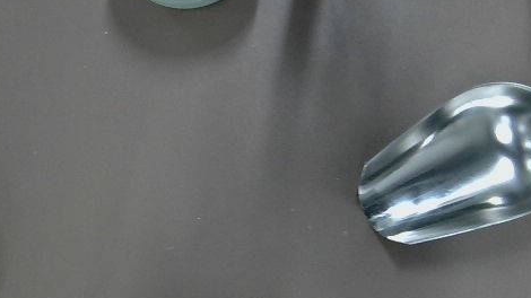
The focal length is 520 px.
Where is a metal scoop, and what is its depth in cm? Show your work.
Pixel: (488, 159)
Endpoints: (455, 98), (490, 225)
Size in pixels = √((490 − 455)² + (225 − 98)²) = 132 px
True size ≈ 9.6 cm
Distance = focal length × true size ÷ size in pixels = 520 × 9.6 ÷ 132 = 37.8 cm
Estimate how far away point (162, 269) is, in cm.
41.2
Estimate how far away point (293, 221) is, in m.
0.410
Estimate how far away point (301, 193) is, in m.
0.415
